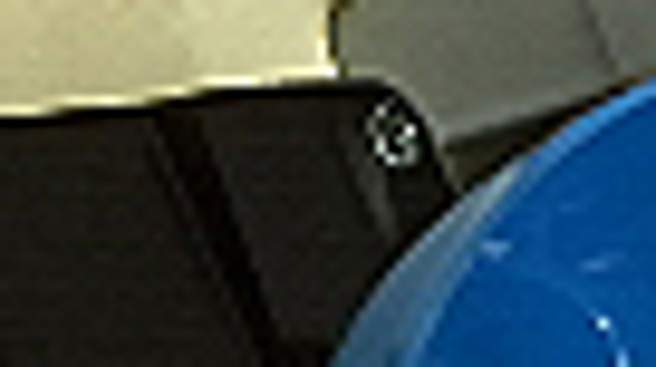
Which is nearer to us in this shot, pixel (448,255) or pixel (178,294)? pixel (448,255)
Tell me the distance between the camera and pixel (516,362). Measure in millimetres. No need to be exact. Write numbers in words. one hundred ninety-seven millimetres
distance from camera to pixel (352,120) in millimetres? No need to be exact. Write numbers in words. seven hundred four millimetres
I wonder if pixel (545,82) is further away from the camera than pixel (545,294). Yes or no? yes
the depth at pixel (641,323) in millimetres? No need to be exact. Write numbers in words. two hundred seven millimetres
how far is it pixel (545,294) to pixel (641,323)
Measure in millimetres. No need to be exact. Write numbers in words. twenty-four millimetres
Pixel (516,362) to pixel (352,120), how far in millimetres? No need to be exact. Write numbers in words. five hundred fourteen millimetres
